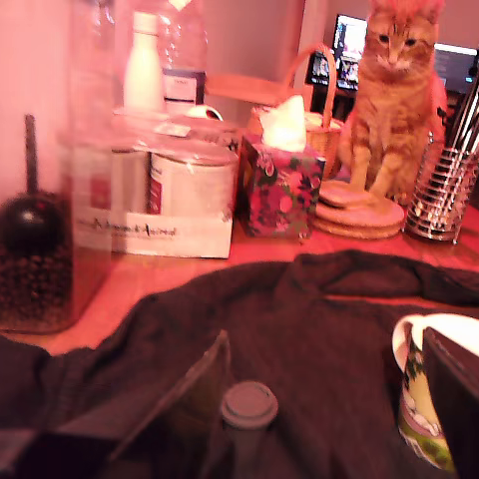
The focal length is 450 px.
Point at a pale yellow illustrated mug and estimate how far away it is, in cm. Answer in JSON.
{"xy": [419, 397], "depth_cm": 30.6}
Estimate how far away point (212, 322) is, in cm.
40.9
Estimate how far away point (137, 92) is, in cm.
83.0
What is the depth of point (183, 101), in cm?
91.7
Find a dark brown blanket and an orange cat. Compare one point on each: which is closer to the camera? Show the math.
Dark brown blanket: at (312, 330), depth ≈ 43.4 cm
Orange cat: at (392, 90), depth ≈ 76.3 cm
Comparison: 43.4 < 76.3
Answer: dark brown blanket
